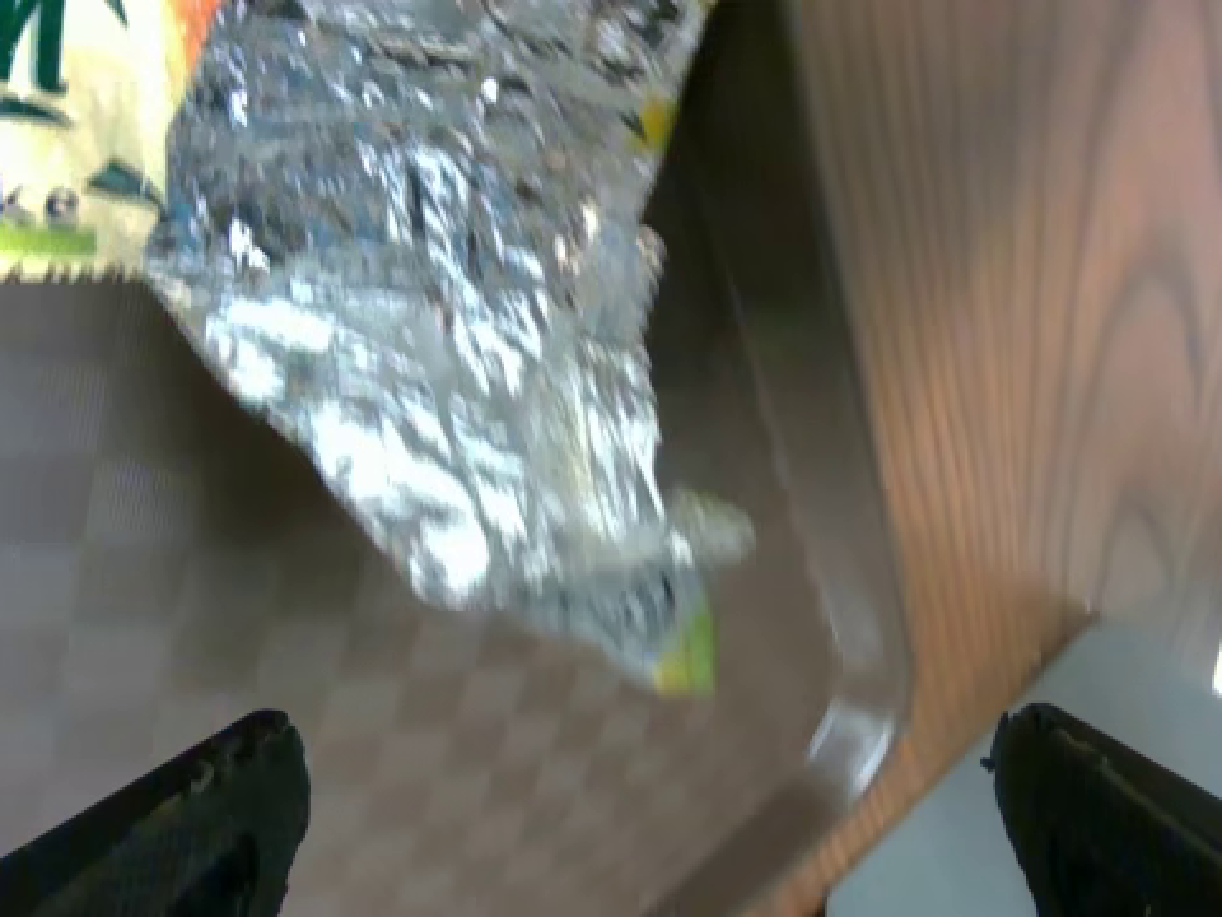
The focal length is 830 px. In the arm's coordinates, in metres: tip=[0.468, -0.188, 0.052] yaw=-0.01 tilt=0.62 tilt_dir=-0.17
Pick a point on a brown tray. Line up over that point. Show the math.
Brown tray: pixel (110, 582)
Going straight down, the gripper lands at: (439, 513)
Gap right in the picture ≈ -0.046 m
Gap up in the picture ≈ 0.007 m (as if seen from straight overhead; perspective puts the point's pixel below the landing spot)
Picture right, in the arm's axes = (cos(yaw), sin(yaw)) = (cos(-0.01), sin(-0.01)) = (1.000, -0.010)
Picture up, in the arm's axes = (-sin(yaw), cos(yaw)) = (0.010, 1.000)
Move = gap right × picture right + gap up × picture up = -0.046 × (1.000, -0.010) + 0.007 × (0.010, 1.000) = (-0.046, 0.007) m
Goal = tip + move = (0.468, -0.188) + (-0.046, 0.007) = (0.422, -0.181) m
Length of the move = √((-0.046)² + 0.007²) = 0.047 m
Lined up before moving (within 0.02 m)? 0.047 ≥ 0.02, so no
